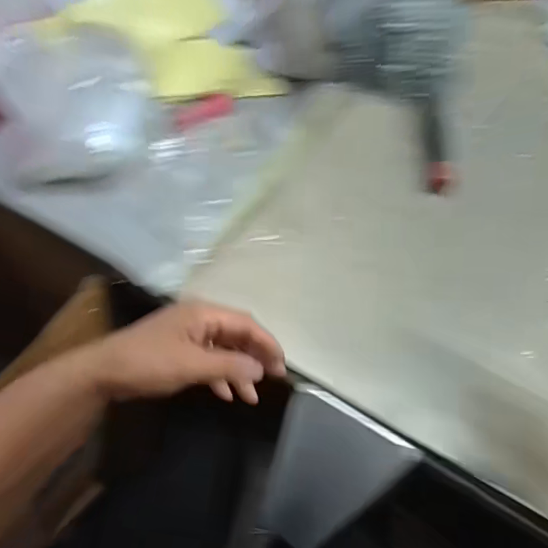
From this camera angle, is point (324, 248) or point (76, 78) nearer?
point (324, 248)

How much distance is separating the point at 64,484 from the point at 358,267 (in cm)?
57.1

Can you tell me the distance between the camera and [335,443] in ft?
1.523

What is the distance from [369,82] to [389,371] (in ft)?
1.404

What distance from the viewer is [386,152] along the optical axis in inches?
25.71

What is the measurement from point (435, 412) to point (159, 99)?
52.1 centimetres

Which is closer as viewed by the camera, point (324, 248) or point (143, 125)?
point (324, 248)

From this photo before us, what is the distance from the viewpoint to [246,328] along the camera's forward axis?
336 mm

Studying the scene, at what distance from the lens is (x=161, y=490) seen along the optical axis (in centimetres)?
70.6

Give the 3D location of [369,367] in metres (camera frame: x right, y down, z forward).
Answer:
(0.096, 0.098, 0.485)

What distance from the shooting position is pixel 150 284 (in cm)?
52.6

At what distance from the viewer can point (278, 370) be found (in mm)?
363

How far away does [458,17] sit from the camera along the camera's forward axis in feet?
2.184

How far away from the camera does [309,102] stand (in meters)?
0.713

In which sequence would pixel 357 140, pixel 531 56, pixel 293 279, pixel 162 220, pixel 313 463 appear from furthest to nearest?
1. pixel 531 56
2. pixel 357 140
3. pixel 162 220
4. pixel 293 279
5. pixel 313 463

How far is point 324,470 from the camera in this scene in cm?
46.3

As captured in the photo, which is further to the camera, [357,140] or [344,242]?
[357,140]

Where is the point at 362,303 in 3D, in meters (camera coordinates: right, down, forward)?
(0.092, 0.034, 0.508)

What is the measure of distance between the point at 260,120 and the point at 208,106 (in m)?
0.075

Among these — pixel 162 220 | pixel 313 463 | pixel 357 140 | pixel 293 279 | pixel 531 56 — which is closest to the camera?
pixel 313 463

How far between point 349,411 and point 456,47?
1.650 feet

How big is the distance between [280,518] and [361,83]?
0.586 m

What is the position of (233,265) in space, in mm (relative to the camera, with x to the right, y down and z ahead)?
(-46, -7, 505)
